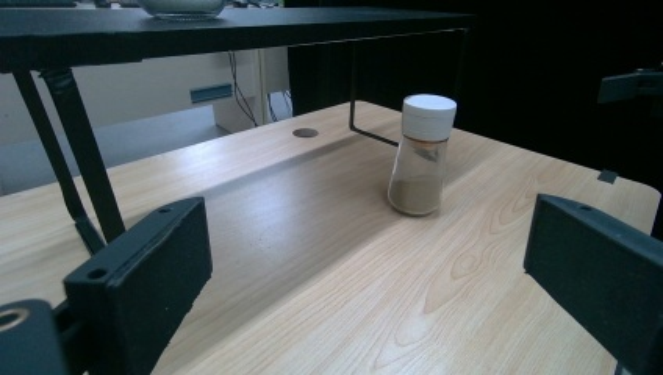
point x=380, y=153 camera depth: 644 millimetres
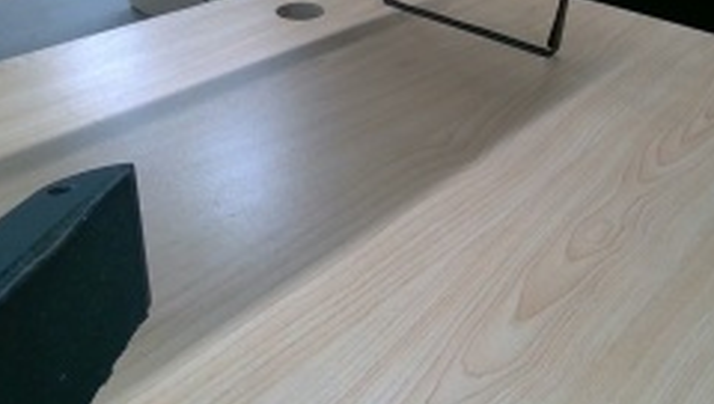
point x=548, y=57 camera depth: 619 millimetres
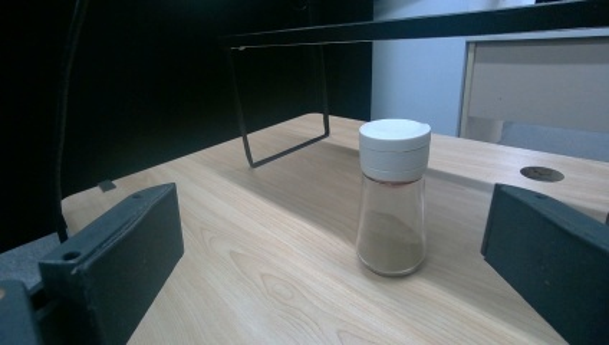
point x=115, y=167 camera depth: 1087 millimetres
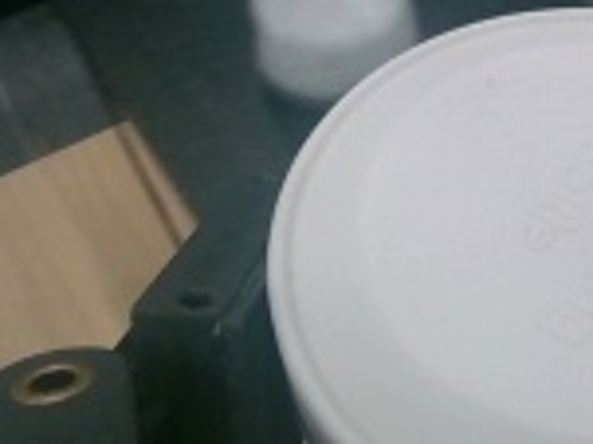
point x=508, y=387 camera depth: 73 millimetres
